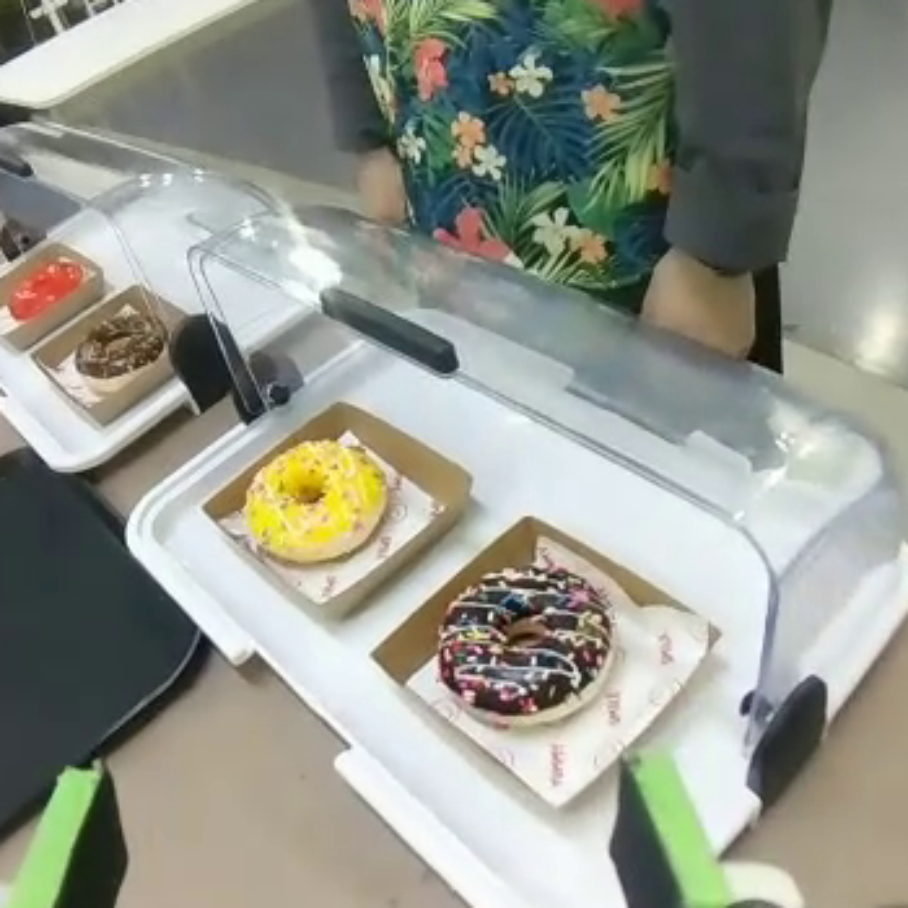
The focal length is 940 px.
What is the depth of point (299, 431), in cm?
66.3
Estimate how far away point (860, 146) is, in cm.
225.3
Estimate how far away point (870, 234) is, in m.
1.986
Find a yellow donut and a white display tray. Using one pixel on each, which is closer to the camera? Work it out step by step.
Yellow donut: at (315, 507), depth ~ 60.0 cm
White display tray: at (527, 862), depth ~ 42.5 cm
Compare the depths: 42.5 < 60.0
Closer to the camera: white display tray
